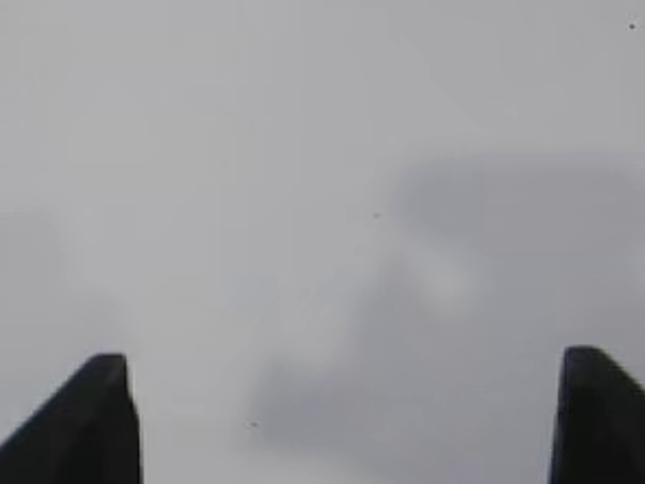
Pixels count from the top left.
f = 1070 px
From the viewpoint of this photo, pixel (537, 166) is 42.4 cm away.
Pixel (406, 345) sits 38.1 cm from the camera.
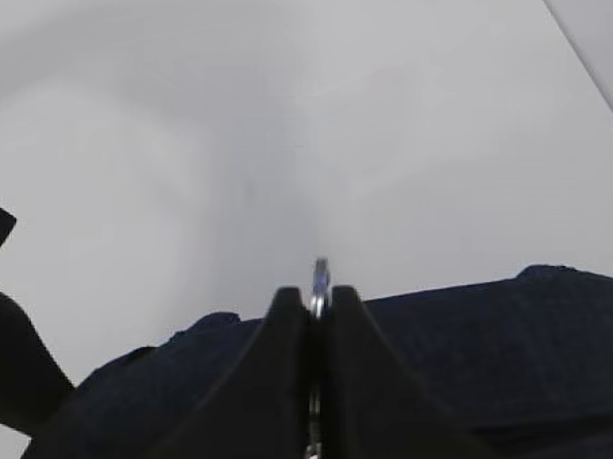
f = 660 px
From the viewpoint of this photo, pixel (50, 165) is 46.2 cm away.
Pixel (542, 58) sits 59.0 cm from the camera.
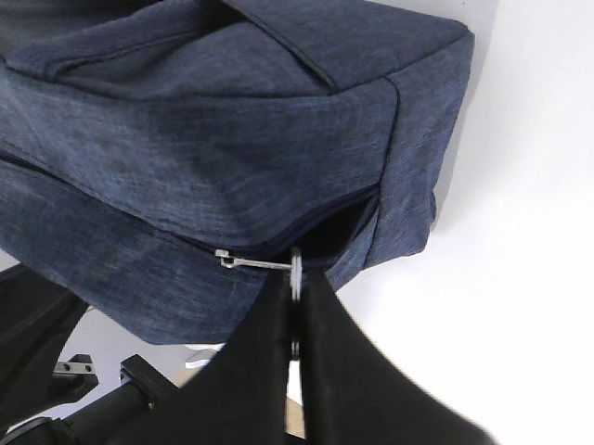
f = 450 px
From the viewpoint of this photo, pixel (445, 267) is 28.2 cm away.
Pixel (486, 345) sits 27.8 cm from the camera.
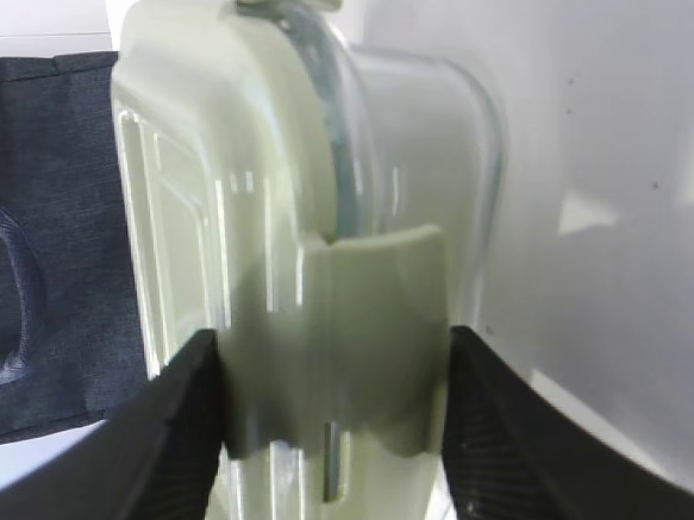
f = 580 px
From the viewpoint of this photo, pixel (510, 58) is 11.4 cm away.
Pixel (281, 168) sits 8.1 cm from the camera.
